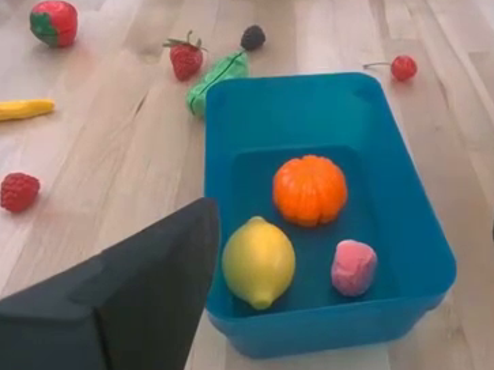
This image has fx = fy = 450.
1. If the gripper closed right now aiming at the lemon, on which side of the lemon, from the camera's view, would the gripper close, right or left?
Right
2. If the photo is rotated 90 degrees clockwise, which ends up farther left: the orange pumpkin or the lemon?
The lemon
